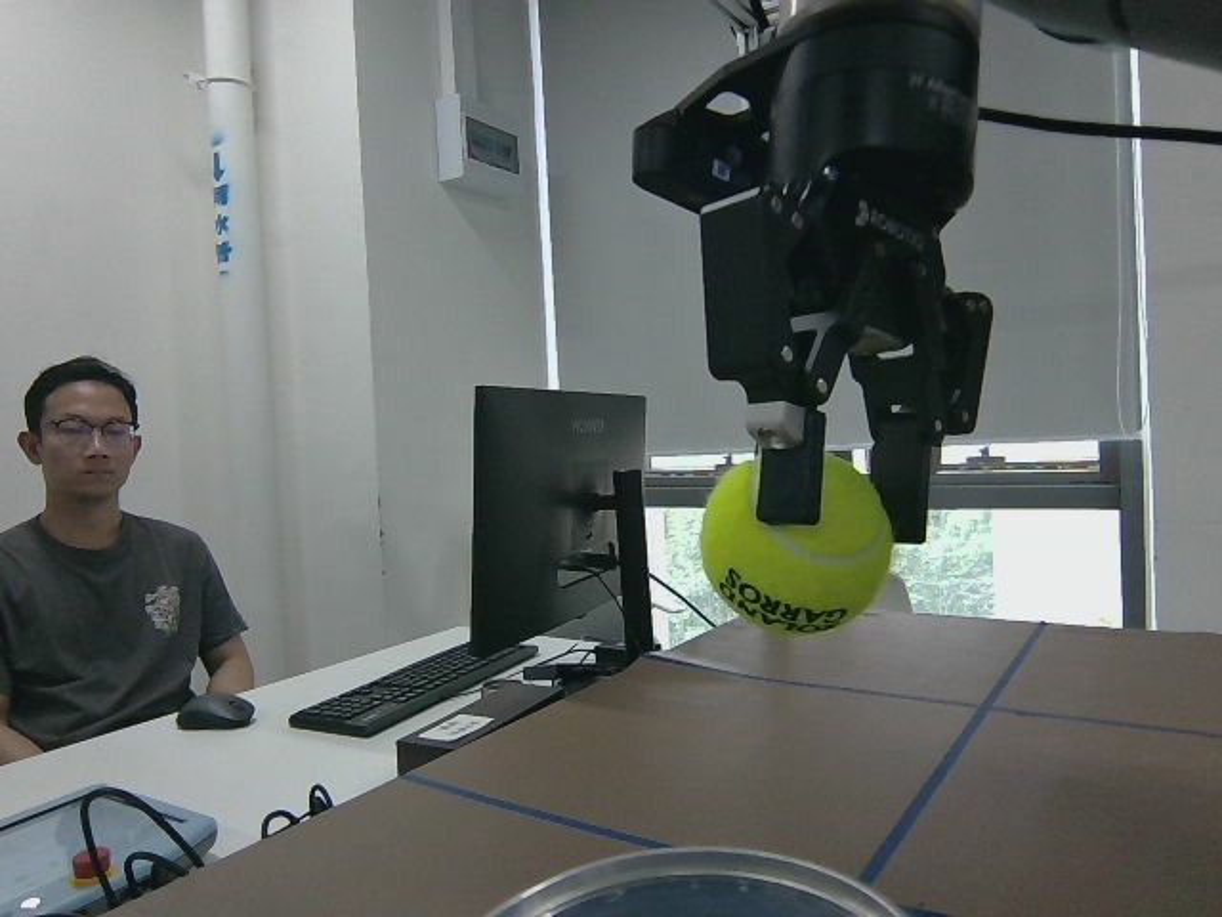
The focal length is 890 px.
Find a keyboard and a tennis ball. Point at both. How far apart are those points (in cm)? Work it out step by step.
Keyboard: at (371, 707), depth ~ 123.5 cm
Tennis ball: at (791, 577), depth ~ 28.1 cm
Offset across the image ~ 49.6 cm
Depth offset = 123.5 - 28.1 = 95.4 cm
Distance = sqrt(offset across the image**2 + depth offset**2) = sqrt(49.6**2 + 95.4**2) = 107.5 cm
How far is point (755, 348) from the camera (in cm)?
26.3
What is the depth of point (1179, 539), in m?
2.164
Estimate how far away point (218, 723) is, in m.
1.226
